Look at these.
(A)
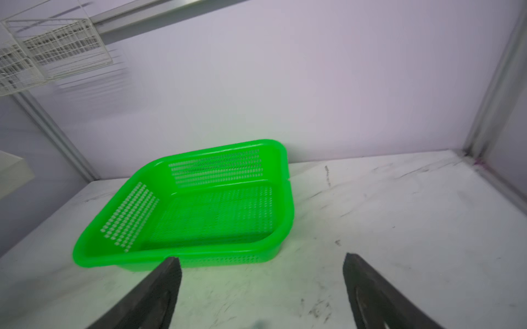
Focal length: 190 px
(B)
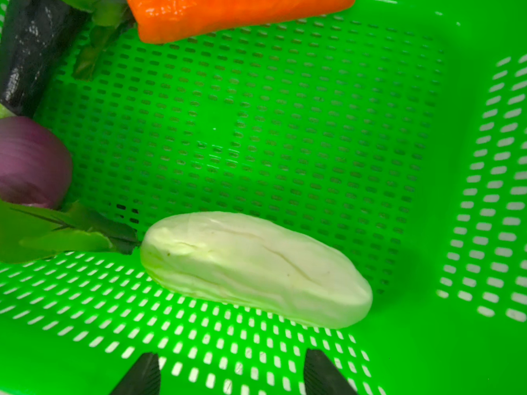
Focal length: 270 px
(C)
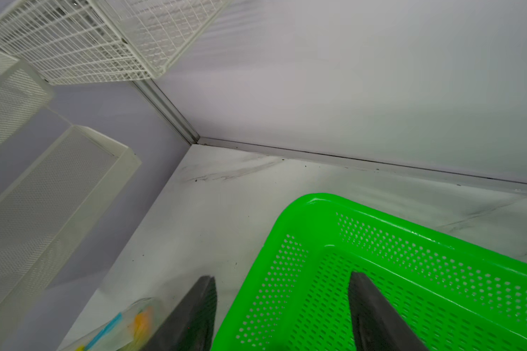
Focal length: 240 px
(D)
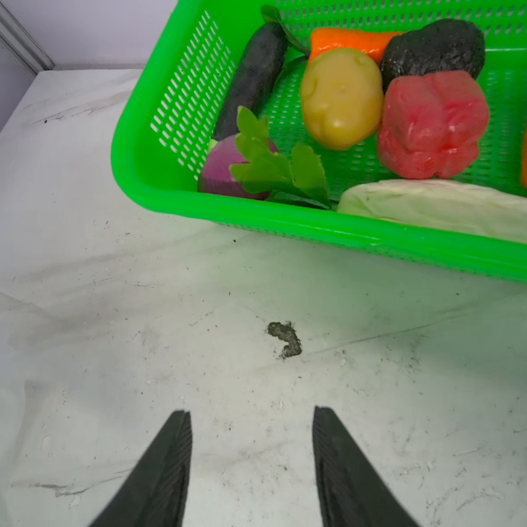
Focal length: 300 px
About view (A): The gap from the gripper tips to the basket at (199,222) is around 35.4 centimetres.
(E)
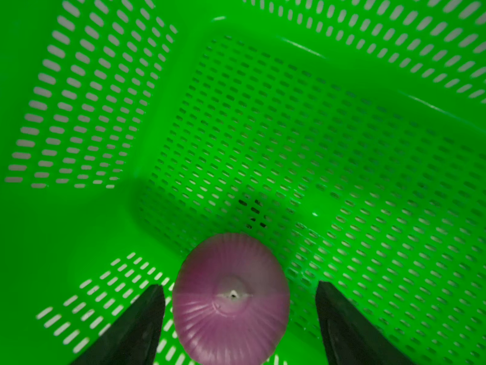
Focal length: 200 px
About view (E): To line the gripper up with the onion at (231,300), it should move 0.3 centimetres to the left and 2.2 centimetres down.
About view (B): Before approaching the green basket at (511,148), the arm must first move 14.7 centimetres to the right and 5.4 centimetres up.
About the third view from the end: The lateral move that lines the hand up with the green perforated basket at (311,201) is 4.7 centimetres to the right.
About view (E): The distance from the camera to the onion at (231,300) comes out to 11.4 centimetres.
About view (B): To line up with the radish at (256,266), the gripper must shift right.
